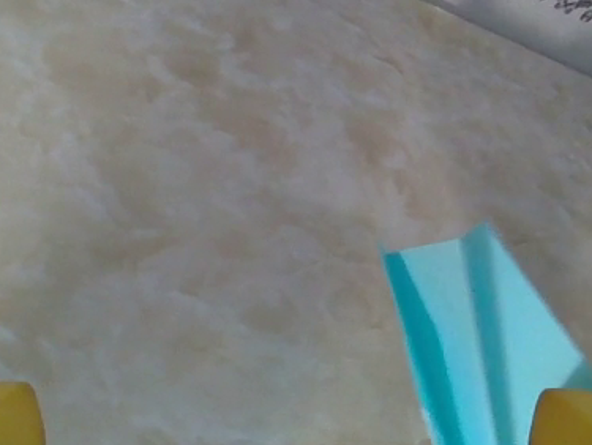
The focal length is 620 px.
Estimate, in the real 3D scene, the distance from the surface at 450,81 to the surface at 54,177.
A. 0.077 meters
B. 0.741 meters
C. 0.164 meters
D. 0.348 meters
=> D
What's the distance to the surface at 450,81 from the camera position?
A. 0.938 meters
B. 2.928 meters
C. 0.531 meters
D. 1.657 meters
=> C
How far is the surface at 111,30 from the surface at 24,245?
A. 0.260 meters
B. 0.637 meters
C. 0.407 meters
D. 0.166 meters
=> D
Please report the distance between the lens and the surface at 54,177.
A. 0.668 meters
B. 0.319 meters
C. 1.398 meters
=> B
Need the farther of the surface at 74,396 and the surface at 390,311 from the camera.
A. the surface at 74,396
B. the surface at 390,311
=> B
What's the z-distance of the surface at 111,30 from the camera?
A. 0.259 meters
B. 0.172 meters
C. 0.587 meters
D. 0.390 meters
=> D
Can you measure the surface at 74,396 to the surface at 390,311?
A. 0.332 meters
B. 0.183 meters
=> B
